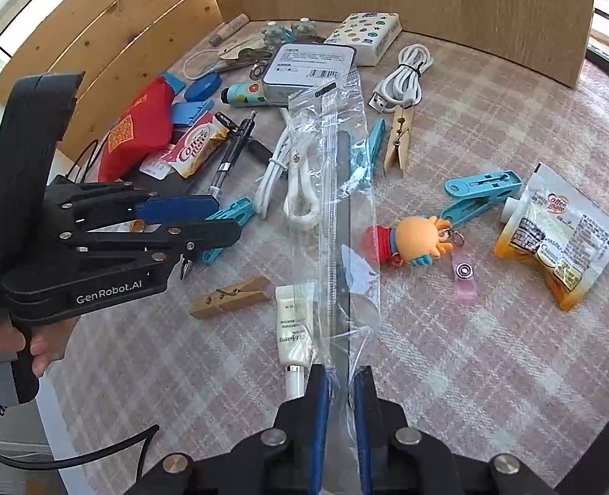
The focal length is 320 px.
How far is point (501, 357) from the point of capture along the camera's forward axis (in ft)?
0.433

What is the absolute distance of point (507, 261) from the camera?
0.149m

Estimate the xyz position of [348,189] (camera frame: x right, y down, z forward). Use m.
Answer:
(0.018, -0.025, 0.135)

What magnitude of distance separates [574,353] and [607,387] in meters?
0.029

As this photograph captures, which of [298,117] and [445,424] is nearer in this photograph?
[445,424]

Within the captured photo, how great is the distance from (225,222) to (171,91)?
0.249 metres

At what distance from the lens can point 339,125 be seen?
0.486 feet

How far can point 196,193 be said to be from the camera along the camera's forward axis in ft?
0.892

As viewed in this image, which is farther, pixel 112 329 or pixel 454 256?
pixel 112 329

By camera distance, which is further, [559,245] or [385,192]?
[385,192]

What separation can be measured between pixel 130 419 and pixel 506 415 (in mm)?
268

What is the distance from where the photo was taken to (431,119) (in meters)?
0.208

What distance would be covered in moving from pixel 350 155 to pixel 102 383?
0.283 metres

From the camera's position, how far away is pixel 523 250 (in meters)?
0.135

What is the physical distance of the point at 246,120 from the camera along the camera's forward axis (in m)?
0.252

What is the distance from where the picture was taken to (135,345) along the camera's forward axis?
0.236 metres

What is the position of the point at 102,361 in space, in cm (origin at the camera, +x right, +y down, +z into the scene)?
(-19.5, 9.8, 24.9)

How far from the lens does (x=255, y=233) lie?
0.739ft

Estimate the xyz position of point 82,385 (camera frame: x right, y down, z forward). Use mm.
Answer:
(-235, 130, 253)

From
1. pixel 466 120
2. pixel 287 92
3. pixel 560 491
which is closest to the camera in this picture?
pixel 560 491

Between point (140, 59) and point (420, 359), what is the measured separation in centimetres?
59.9

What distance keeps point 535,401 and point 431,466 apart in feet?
0.344

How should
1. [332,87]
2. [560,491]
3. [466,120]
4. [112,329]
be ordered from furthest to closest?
1. [112,329]
2. [466,120]
3. [332,87]
4. [560,491]
